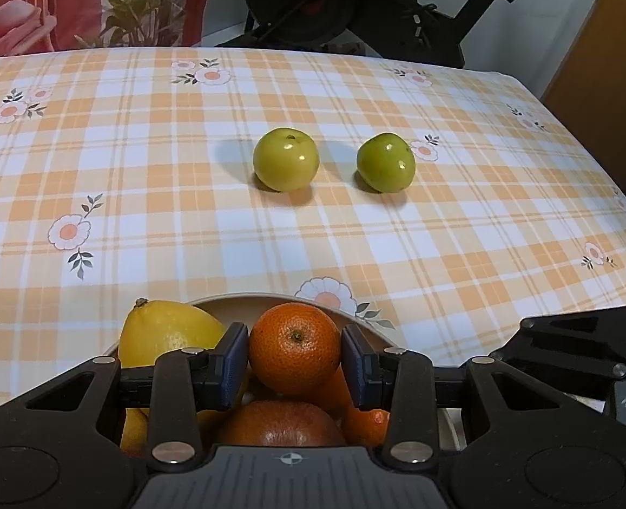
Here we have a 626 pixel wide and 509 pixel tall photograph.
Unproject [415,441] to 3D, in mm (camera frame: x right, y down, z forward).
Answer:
(19, 33, 65)

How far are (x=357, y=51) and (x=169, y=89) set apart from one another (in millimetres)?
1237

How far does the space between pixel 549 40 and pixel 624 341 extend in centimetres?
139.8

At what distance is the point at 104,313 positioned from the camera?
0.211m

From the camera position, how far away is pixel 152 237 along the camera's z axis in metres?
0.250

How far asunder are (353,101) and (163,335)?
33.5 cm

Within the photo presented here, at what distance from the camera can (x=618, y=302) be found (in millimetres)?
324

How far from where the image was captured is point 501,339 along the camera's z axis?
0.875 feet

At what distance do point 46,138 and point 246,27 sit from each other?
56.48 inches

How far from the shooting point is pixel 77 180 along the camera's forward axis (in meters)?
0.260

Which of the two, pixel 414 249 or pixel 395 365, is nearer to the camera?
pixel 395 365

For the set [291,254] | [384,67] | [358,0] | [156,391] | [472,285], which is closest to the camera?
[156,391]

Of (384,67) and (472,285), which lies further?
(384,67)

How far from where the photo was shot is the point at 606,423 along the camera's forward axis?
0.060 metres

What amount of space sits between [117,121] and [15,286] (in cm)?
17.4

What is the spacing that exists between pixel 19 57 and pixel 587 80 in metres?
1.032

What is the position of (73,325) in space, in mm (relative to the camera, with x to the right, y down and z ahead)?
(-137, 42, 201)

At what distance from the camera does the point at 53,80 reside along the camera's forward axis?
32.4 centimetres

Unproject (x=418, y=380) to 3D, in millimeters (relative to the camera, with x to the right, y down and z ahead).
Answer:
(25, 29, 89)

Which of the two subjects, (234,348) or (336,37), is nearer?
(234,348)

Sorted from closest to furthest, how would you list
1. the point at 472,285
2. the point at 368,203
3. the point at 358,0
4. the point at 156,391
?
the point at 156,391
the point at 472,285
the point at 368,203
the point at 358,0

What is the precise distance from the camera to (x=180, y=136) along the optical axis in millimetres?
313

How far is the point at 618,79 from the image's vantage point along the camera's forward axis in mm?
632
